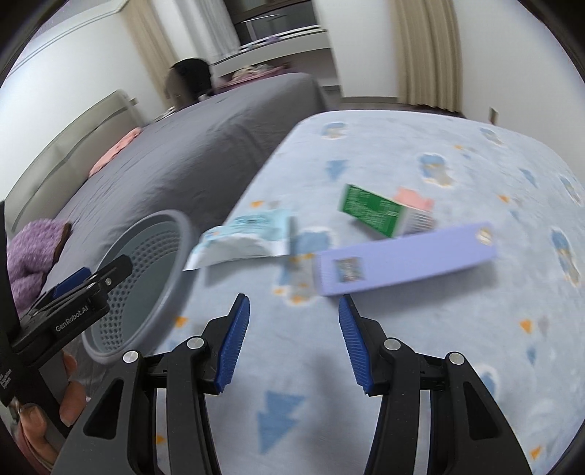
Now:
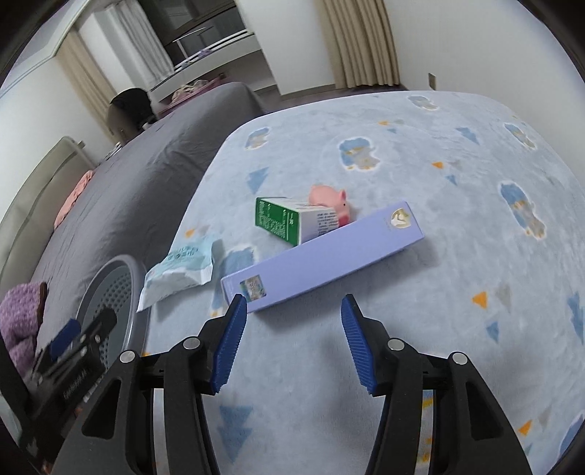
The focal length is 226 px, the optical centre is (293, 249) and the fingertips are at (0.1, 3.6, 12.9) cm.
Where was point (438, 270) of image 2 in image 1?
[498, 291]
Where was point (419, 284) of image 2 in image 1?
[481, 300]
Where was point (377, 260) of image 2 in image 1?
[460, 268]
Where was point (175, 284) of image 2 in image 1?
[241, 249]
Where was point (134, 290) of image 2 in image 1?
[183, 246]
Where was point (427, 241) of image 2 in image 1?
[491, 263]
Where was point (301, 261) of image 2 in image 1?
[399, 253]
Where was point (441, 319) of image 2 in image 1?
[495, 336]
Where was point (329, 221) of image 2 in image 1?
[421, 223]
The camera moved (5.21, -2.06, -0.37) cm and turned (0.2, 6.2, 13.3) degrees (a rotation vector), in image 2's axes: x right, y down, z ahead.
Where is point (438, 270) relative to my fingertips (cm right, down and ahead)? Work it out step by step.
Same point in image 1: (498, 291)
Lens distortion: too large to triangulate
Estimated depth: about 16.2 cm
Right of the camera: about 12.3 cm
Down from the camera: about 1.8 cm
From the fingertips = (right, down, depth) - fingertips = (12.3, 1.8, 16.2) - (0.1, 3.6, 12.9) = (12.2, -1.8, 3.3) cm
If I closed now, would that point be between the fingertips? no
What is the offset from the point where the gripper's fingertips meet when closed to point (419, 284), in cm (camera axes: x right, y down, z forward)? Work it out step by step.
Same point in image 1: (481, 300)
Lens distortion: too large to triangulate
Estimated depth: about 16.3 cm
Right of the camera: about 10.3 cm
Down from the camera: about 2.9 cm
From the fingertips = (right, down, depth) - fingertips = (10.3, 2.9, 16.3) - (0.1, 3.6, 12.9) = (10.2, -0.7, 3.4) cm
If I closed now, would that point be between the fingertips? no
